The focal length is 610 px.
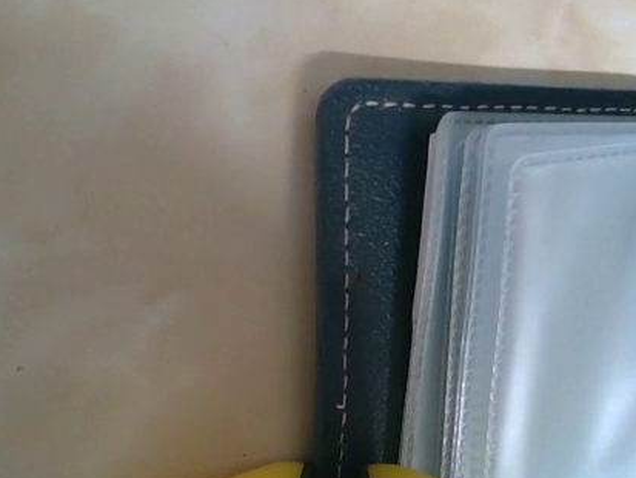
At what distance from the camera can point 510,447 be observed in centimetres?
9.1

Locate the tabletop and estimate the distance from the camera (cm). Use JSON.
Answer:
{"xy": [82, 204], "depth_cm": 7.3}

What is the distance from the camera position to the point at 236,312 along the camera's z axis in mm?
83

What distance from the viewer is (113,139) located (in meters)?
0.07

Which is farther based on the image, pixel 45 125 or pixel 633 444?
pixel 633 444

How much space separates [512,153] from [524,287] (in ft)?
0.07

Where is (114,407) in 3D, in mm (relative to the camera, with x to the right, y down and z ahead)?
(-27, 22, 79)

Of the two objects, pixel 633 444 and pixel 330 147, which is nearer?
pixel 330 147

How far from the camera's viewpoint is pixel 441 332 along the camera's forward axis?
86 mm

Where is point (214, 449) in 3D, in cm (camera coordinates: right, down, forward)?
(-1.5, 3.0, 8.6)

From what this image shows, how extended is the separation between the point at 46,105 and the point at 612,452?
10.1cm

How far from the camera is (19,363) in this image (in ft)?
0.24

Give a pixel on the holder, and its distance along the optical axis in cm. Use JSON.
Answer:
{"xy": [365, 281], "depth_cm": 8.5}

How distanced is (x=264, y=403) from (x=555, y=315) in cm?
4.6

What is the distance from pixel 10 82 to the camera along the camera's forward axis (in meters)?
0.07

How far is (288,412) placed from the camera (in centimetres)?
8.9

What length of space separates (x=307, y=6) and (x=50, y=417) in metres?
0.06

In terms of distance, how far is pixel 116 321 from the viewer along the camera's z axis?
0.08 meters
